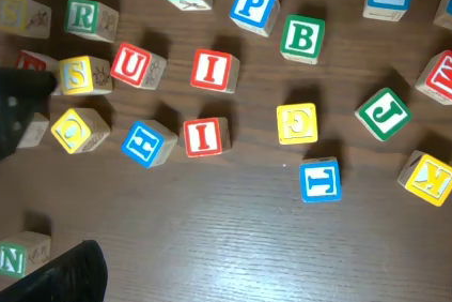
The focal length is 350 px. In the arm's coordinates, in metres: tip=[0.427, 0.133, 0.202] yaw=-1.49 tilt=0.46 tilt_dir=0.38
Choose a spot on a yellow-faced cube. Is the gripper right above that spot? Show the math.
Yellow-faced cube: pixel (296, 116)
Going straight down, the gripper lands at: (304, 179)
Offset right in the picture ≈ -0.006 m
Offset up in the picture ≈ 0.049 m
Picture right, in the arm's axes = (cos(yaw), sin(yaw)) = (cos(-1.49), sin(-1.49)) = (0.081, -0.997)
Picture up, in the arm's axes = (-sin(yaw), cos(yaw)) = (0.997, 0.081)
Move = offset right × picture right + offset up × picture up = -0.006 × (0.081, -0.997) + 0.049 × (0.997, 0.081) = (0.048, 0.010) m
Target = tip + move = (0.427, 0.133) + (0.048, 0.010) = (0.475, 0.143) m
Length of the move = √(0.048² + 0.010²) = 0.049 m
Lined up (within 0.02 m)? 0.049 ≥ 0.02, so no
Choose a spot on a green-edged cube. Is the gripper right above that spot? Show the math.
Green-edged cube: pixel (384, 114)
Going straight down, the gripper lands at: (304, 179)
Offset right in the picture ≈ 0.059 m
Offset up in the picture ≈ 0.050 m
Picture right, in the arm's axes = (cos(yaw), sin(yaw)) = (cos(-1.49), sin(-1.49)) = (0.081, -0.997)
Picture up, in the arm's axes = (-sin(yaw), cos(yaw)) = (0.997, 0.081)
Move = offset right × picture right + offset up × picture up = 0.059 × (0.081, -0.997) + 0.050 × (0.997, 0.081) = (0.055, -0.055) m
Target = tip + move = (0.427, 0.133) + (0.055, -0.055) = (0.482, 0.078) m
Length of the move = √(0.055² + (-0.055)²) = 0.078 m
Lined up (within 0.02 m)? 0.078 ≥ 0.02, so no
